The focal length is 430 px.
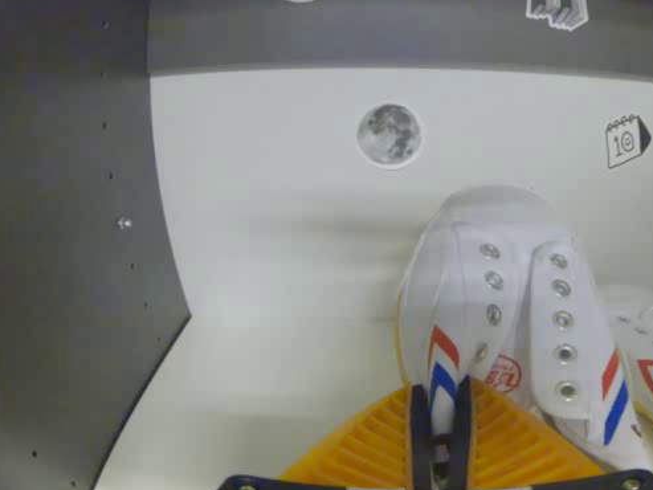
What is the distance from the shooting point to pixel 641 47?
0.203 m

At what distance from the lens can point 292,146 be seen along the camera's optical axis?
271mm

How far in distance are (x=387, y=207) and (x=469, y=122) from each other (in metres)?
0.085

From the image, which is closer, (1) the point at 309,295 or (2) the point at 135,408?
(2) the point at 135,408

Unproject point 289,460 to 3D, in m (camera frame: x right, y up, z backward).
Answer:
(-0.031, -0.146, -0.223)

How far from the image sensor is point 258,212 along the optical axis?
29.7cm

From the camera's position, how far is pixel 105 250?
0.754 ft

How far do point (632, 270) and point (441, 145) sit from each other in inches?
8.48

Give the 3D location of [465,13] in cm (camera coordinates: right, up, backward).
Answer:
(8.0, 16.2, -21.5)

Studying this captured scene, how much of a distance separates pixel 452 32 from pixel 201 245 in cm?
24.5

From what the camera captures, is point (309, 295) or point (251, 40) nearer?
point (251, 40)

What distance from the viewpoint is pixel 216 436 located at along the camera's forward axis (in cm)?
24.2

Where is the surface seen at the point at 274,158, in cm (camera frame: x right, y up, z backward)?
(-3.6, 6.4, -27.6)

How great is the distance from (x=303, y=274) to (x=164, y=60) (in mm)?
200

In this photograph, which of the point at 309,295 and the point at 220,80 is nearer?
the point at 220,80

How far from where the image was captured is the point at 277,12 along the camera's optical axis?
0.229m

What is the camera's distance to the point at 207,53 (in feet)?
0.808

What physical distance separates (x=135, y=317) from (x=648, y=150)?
15.49 inches

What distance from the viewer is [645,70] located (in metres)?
0.211

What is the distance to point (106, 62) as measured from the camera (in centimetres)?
20.5

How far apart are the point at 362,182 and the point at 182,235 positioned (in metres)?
0.145
